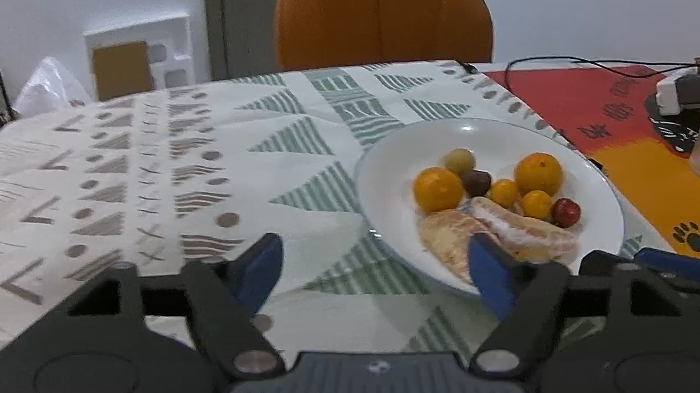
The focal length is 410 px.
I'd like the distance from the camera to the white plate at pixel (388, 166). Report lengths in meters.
0.329 m
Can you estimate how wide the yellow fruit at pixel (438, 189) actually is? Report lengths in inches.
1.5 in
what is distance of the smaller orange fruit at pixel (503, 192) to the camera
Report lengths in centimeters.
31.5 cm
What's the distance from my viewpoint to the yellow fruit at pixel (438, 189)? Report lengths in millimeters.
298 mm
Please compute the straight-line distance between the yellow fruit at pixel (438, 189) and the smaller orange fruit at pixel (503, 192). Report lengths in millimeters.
58 mm
